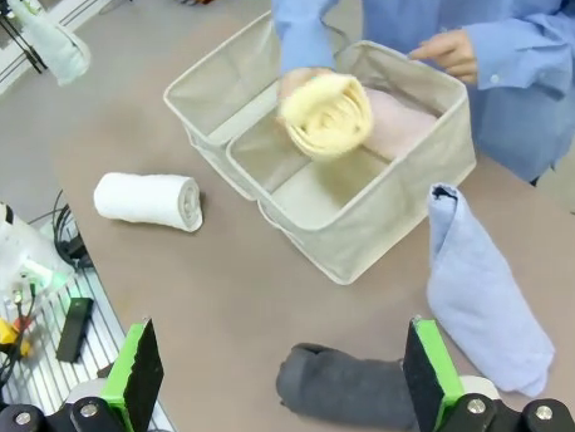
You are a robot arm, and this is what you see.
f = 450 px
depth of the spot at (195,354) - 63.0 centimetres
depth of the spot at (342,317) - 59.1 centimetres
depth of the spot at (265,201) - 58.1 centimetres
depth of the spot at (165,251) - 75.1 centimetres
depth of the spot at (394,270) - 60.0 centimetres
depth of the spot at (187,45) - 109.6 centimetres
